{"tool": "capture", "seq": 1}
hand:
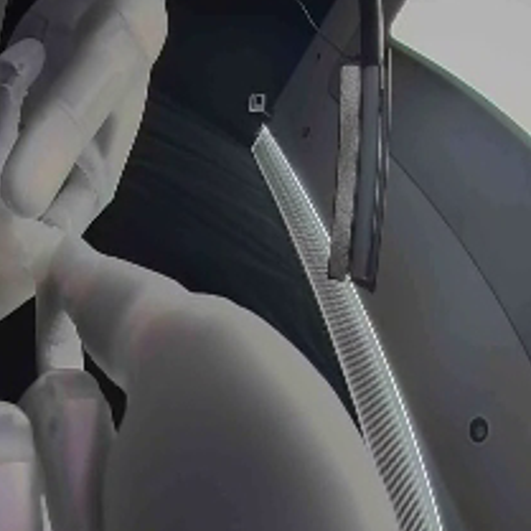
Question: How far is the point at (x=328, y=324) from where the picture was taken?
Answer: 1.65 metres.

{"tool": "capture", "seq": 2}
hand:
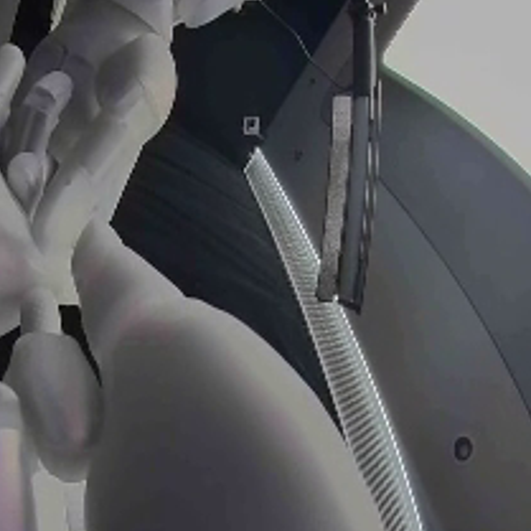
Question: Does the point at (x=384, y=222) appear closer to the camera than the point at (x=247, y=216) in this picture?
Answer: Yes.

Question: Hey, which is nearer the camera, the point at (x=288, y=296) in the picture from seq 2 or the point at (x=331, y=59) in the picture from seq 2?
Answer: The point at (x=288, y=296) in the picture from seq 2.

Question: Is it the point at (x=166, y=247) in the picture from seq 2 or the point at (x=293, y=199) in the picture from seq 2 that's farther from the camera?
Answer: The point at (x=293, y=199) in the picture from seq 2.

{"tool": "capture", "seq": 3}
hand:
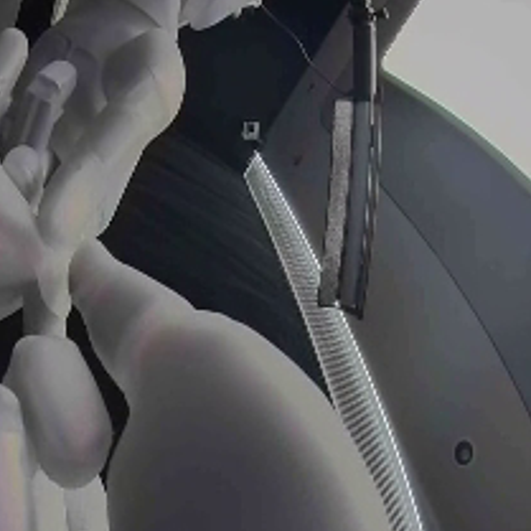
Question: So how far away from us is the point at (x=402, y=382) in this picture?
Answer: 1.38 metres.

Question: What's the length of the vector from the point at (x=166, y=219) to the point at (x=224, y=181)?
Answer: 0.80 metres.

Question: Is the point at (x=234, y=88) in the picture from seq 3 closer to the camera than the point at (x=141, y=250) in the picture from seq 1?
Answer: No.

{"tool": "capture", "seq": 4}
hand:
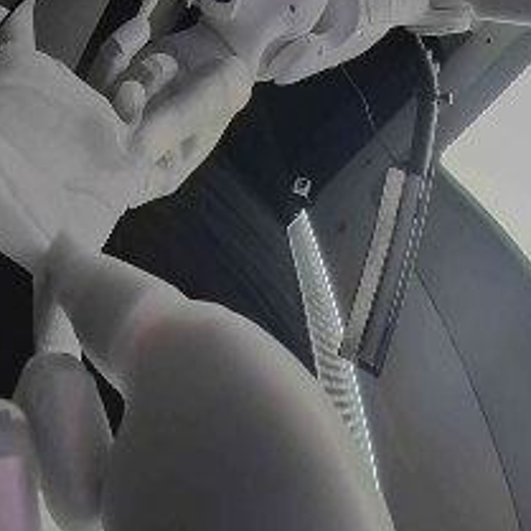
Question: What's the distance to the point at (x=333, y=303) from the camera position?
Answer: 1.97 metres.

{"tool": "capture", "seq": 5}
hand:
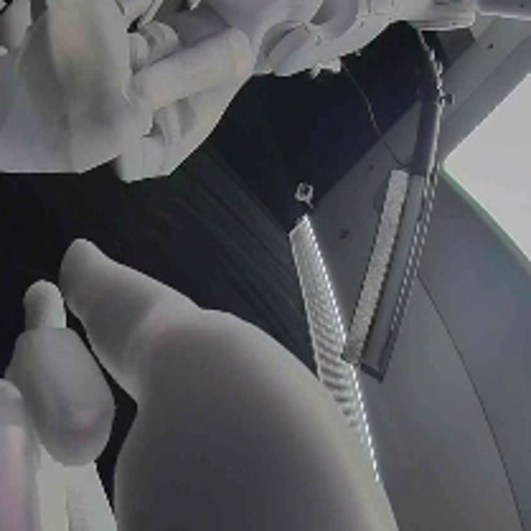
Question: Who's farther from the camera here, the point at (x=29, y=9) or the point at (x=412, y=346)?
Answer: The point at (x=412, y=346).

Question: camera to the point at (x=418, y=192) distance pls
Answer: 0.73 metres.

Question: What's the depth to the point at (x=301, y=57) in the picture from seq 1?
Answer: 2.41 metres.

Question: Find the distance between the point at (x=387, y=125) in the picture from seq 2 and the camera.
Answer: 1.81 metres.

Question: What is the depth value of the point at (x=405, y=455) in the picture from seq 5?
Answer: 1.32 metres.

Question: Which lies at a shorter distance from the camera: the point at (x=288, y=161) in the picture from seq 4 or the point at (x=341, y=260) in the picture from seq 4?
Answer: The point at (x=341, y=260) in the picture from seq 4.

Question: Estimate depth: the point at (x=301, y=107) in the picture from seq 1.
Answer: 2.27 metres.

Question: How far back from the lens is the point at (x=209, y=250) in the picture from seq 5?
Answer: 1.54 metres.

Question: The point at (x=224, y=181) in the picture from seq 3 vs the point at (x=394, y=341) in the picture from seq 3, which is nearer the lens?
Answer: The point at (x=394, y=341) in the picture from seq 3.

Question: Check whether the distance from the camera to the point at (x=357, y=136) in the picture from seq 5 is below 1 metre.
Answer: No.

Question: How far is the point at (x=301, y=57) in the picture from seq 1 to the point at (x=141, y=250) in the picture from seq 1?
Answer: 1.84 metres.

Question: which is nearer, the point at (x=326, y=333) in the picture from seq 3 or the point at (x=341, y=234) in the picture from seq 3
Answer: The point at (x=341, y=234) in the picture from seq 3.

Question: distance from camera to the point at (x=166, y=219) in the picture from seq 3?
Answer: 1.49 metres.

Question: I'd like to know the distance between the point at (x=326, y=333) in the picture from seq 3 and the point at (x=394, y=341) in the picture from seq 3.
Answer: 0.33 metres.

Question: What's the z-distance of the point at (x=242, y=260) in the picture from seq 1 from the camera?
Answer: 1.53 metres.

